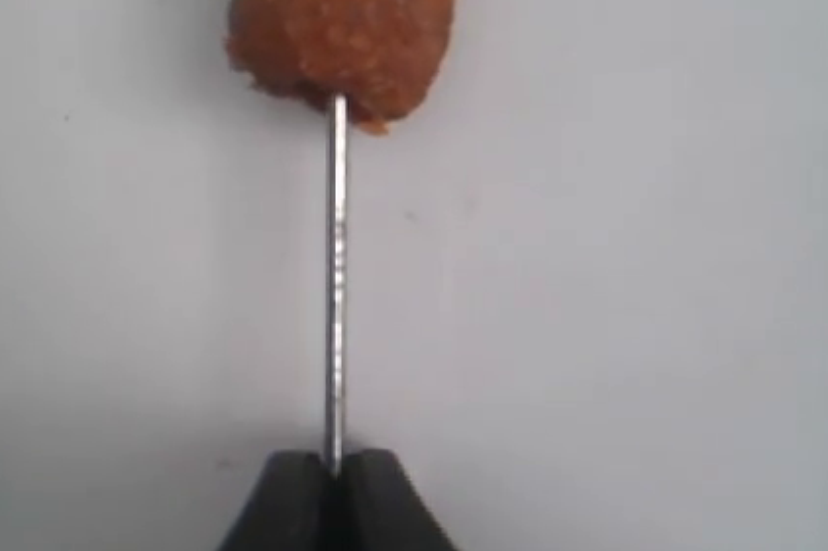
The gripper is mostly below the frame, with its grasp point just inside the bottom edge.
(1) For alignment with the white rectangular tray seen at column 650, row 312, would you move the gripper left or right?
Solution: Right.
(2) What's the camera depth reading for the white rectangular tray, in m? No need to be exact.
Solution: 0.11 meters.
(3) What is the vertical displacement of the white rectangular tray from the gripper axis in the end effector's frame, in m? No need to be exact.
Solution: 0.03 meters up in the wrist view.
